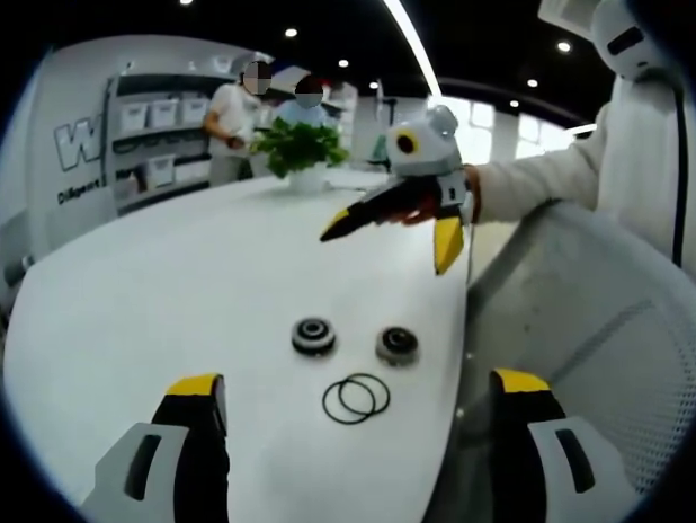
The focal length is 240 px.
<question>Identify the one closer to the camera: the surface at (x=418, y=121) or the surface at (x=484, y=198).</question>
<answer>Between the surface at (x=418, y=121) and the surface at (x=484, y=198), the one more in the foreground is the surface at (x=418, y=121).</answer>
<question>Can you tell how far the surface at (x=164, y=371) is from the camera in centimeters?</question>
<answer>In this image, the depth of the surface at (x=164, y=371) is roughly 16.7 cm.</answer>
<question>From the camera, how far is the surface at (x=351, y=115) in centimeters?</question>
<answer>From the viewpoint of this photo, the surface at (x=351, y=115) is 414.9 cm away.</answer>
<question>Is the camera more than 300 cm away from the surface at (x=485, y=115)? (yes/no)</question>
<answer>Yes.</answer>
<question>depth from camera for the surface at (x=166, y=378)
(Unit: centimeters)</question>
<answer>From the viewpoint of this photo, the surface at (x=166, y=378) is 16.1 cm away.</answer>
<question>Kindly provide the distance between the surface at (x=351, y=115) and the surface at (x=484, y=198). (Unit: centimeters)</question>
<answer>The real-world distance between the surface at (x=351, y=115) and the surface at (x=484, y=198) is approximately 480.6 cm.</answer>
